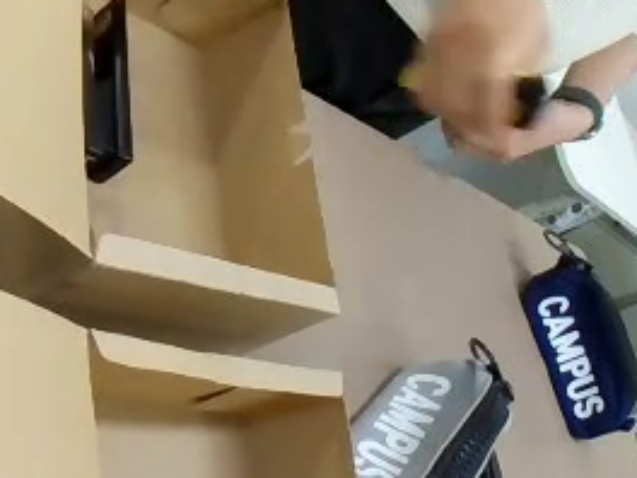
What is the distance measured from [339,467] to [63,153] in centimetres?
23.9

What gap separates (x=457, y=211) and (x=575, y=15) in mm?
251

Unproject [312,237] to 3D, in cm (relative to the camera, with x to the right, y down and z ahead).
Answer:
(-0.4, -0.1, 53.7)

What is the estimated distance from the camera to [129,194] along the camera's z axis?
532mm

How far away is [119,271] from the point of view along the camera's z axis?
39.0 centimetres

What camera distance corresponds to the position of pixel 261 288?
456 mm

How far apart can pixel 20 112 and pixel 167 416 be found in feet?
0.714

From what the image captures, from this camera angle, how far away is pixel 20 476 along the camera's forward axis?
29.2cm

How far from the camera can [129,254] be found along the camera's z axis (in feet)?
1.288

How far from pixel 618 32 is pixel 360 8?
25.5 centimetres

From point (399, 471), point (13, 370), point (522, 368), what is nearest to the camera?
point (13, 370)

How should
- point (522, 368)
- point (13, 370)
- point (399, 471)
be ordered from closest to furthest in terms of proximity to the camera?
1. point (13, 370)
2. point (399, 471)
3. point (522, 368)

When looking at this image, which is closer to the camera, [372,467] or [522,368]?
[372,467]

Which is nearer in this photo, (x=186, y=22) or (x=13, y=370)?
(x=13, y=370)

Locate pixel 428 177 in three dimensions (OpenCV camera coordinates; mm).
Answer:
(113, -65, 905)

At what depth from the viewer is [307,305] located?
0.482 metres

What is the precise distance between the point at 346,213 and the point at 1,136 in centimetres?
44.5

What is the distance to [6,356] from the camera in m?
0.309

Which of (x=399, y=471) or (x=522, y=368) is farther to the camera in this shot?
(x=522, y=368)

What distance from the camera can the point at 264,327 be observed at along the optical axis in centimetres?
50.6

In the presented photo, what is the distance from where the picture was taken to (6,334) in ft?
1.030

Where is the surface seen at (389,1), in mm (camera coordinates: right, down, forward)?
(64, -230, 824)

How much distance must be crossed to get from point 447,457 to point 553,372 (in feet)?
1.463
